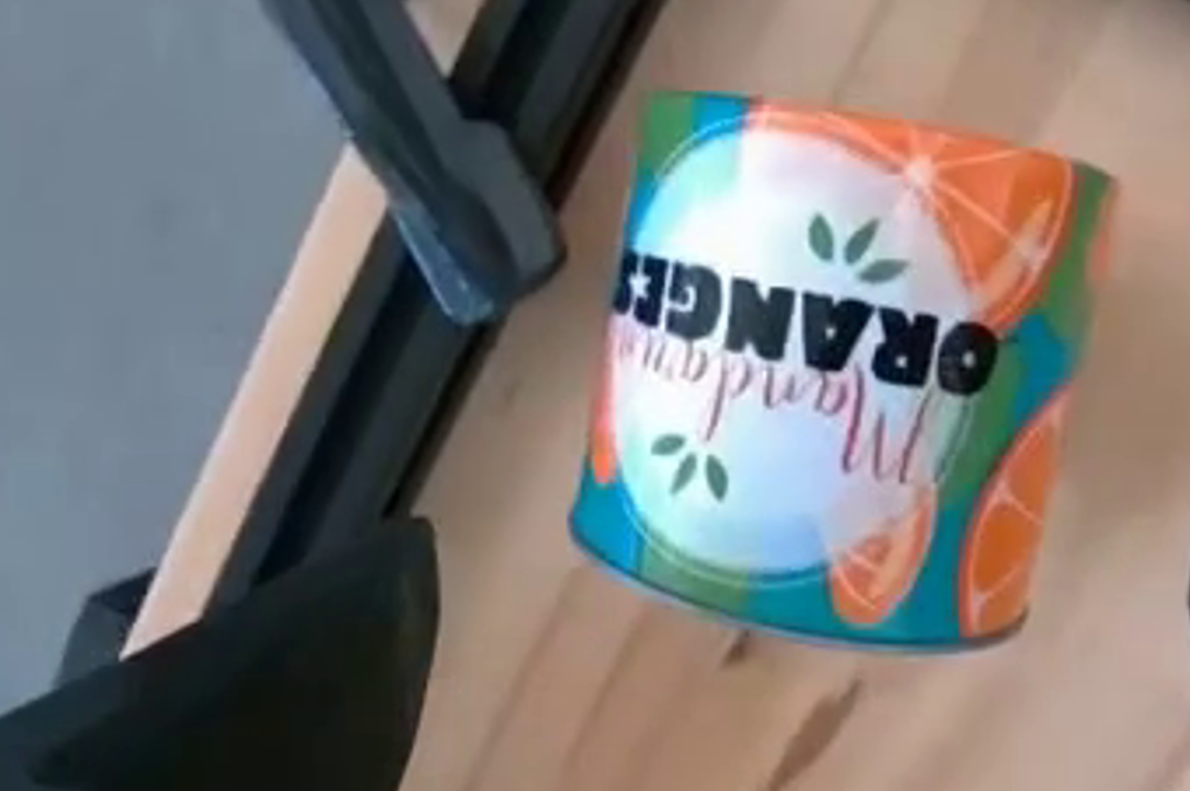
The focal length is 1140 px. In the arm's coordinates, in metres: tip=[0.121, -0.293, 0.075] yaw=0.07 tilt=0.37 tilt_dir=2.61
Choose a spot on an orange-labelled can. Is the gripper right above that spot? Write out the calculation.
Orange-labelled can: pixel (838, 383)
Spot straight below the gripper: (879, 496)
Gap right in the picture ≈ -0.005 m
Gap up in the picture ≈ 0.013 m
Picture right, in the arm's axes = (cos(yaw), sin(yaw)) = (cos(0.07), sin(0.07)) = (0.998, 0.070)
Picture up, in the arm's axes = (-sin(yaw), cos(yaw)) = (-0.070, 0.998)
Move = gap right × picture right + gap up × picture up = -0.005 × (0.998, 0.070) + 0.013 × (-0.070, 0.998) = (-0.006, 0.013) m
Goal = tip + move = (0.121, -0.293) + (-0.006, 0.013) = (0.115, -0.280) m
Distance to move = √((-0.006)² + 0.013²) = 0.014 m
Lined up (within 0.02 m)? 0.014 < 0.02, so yes
